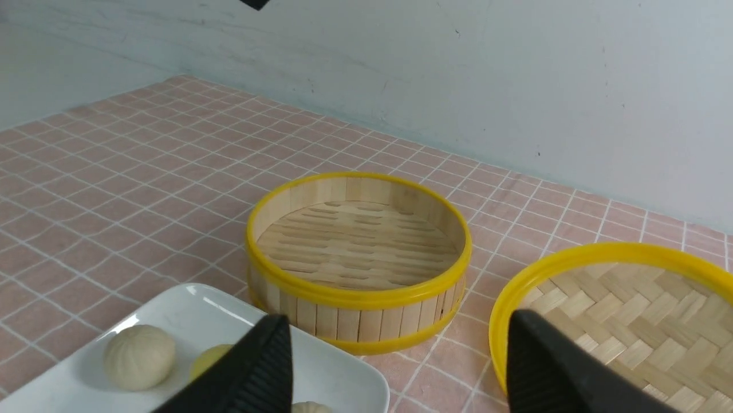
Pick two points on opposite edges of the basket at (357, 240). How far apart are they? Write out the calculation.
Real size: about 20.9 cm
Edges: (245, 241), (464, 282)
Size in pixels = sqrt((464 - 245)^2 + (282 - 241)^2) = 223 px
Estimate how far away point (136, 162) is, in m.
0.751
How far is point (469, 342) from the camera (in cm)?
48.2
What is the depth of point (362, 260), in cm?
53.6
